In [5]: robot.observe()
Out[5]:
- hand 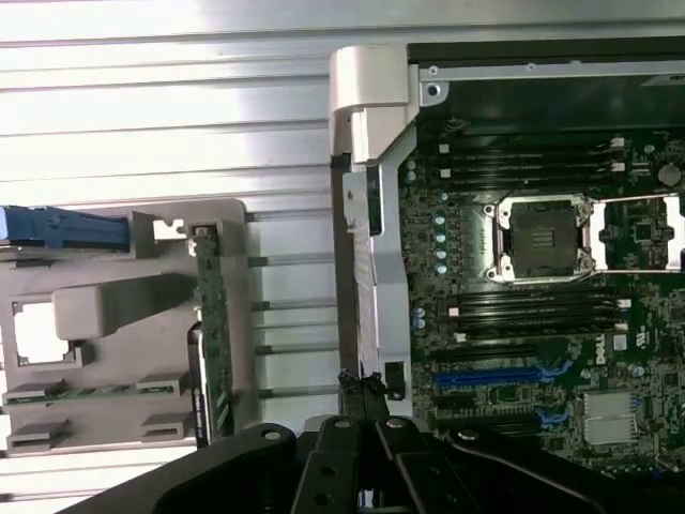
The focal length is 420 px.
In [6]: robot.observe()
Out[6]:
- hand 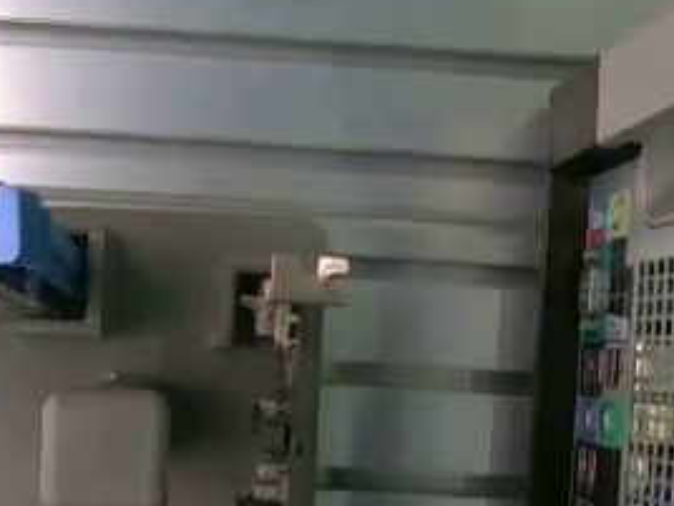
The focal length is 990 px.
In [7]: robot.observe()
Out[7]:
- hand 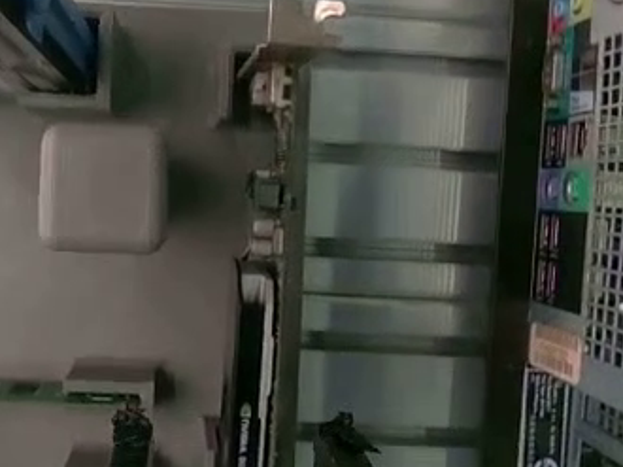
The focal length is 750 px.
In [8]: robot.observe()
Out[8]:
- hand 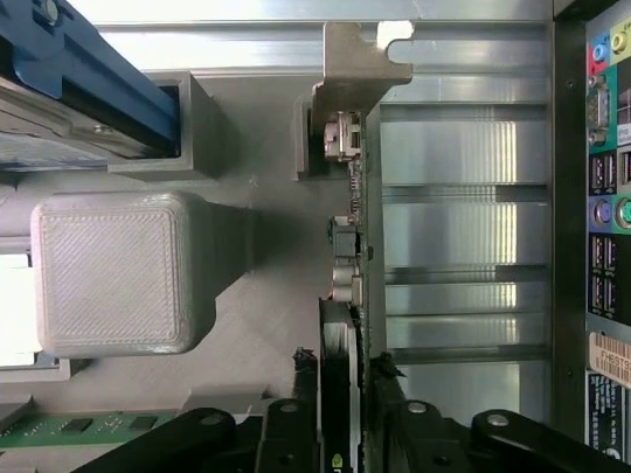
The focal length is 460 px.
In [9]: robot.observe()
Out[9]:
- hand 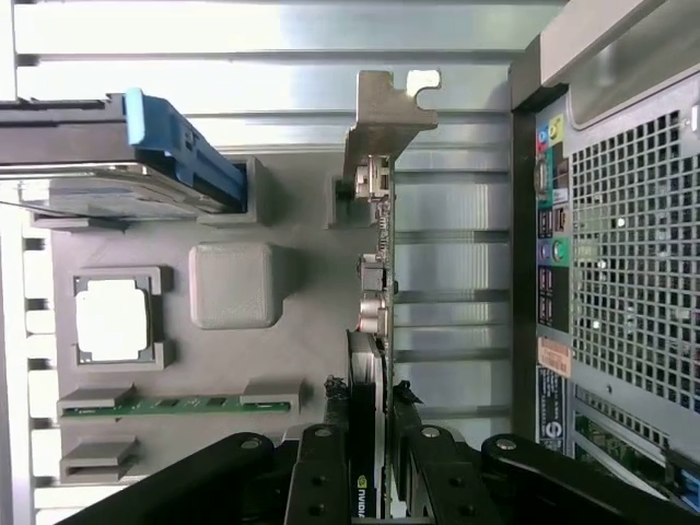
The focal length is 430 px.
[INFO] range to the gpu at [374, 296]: 0.154 metres
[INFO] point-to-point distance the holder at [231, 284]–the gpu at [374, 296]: 0.050 metres
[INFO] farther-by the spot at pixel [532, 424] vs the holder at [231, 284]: 0.139 metres
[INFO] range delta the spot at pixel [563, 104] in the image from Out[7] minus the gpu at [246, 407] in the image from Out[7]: 0.061 metres
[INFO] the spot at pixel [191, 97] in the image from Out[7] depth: 0.302 metres
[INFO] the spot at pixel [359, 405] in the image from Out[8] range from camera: 0.141 metres
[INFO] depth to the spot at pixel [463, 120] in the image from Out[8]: 0.223 metres
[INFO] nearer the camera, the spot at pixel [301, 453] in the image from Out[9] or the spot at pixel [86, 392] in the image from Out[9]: The spot at pixel [301, 453] in the image from Out[9]
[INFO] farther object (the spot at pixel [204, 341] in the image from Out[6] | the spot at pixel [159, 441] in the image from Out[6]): The spot at pixel [204, 341] in the image from Out[6]
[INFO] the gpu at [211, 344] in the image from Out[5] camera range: 0.306 metres
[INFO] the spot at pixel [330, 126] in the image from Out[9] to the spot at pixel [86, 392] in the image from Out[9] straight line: 0.231 metres
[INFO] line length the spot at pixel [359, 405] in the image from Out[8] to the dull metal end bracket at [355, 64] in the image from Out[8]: 0.099 metres
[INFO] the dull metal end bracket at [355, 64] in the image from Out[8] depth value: 0.096 metres
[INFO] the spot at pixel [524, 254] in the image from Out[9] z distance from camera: 0.272 metres
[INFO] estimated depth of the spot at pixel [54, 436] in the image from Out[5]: 0.353 metres
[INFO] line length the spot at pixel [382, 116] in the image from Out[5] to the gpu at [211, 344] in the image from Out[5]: 0.200 metres
